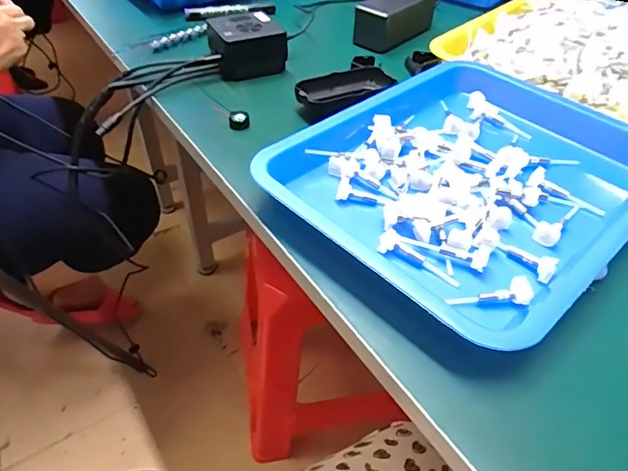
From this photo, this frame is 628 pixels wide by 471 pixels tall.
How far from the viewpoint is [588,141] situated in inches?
19.25

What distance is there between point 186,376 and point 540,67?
96.2cm

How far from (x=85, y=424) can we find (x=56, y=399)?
0.343 feet

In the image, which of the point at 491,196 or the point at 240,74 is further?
the point at 240,74

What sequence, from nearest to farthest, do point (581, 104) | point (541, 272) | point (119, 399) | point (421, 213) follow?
point (541, 272), point (421, 213), point (581, 104), point (119, 399)

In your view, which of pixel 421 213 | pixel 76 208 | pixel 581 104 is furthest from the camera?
pixel 76 208

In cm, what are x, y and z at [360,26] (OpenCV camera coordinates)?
(6.1, -27.3, 63.6)

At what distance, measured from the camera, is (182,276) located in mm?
1334

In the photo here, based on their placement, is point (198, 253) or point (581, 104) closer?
point (581, 104)

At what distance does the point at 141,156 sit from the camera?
1374 millimetres

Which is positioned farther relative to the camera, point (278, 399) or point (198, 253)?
point (198, 253)

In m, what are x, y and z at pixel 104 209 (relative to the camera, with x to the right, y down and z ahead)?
(-0.362, -0.044, 0.819)

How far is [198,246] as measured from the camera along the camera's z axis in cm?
130.5

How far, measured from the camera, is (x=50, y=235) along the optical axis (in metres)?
0.756

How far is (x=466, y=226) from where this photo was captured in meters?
0.380

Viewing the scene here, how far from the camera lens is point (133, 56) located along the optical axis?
629mm

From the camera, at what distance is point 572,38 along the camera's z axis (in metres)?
0.555

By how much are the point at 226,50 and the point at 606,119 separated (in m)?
0.409

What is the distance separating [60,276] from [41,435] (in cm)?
35.7

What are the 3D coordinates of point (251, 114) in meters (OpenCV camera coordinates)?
(-0.067, -0.129, 0.516)

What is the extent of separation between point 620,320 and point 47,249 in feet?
2.620

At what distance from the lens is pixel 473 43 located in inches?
24.37

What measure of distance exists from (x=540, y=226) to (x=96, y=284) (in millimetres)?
994
